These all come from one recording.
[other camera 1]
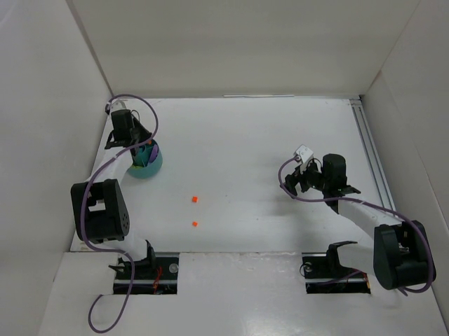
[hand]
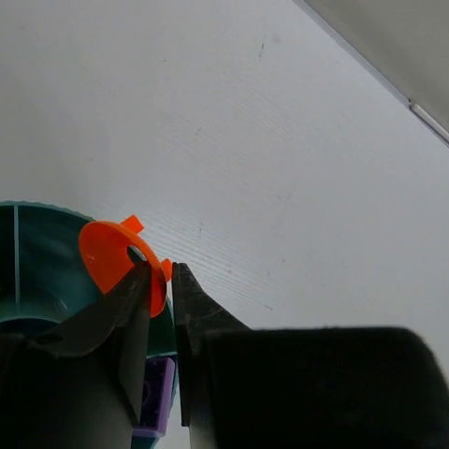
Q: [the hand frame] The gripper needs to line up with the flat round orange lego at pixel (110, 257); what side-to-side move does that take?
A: The TCP must translate sideways to align with the flat round orange lego at pixel (110, 257), by 22 mm to the left.
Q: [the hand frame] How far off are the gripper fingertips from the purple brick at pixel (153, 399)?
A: From the end effector fingertips to the purple brick at pixel (153, 399) it is 66 mm.
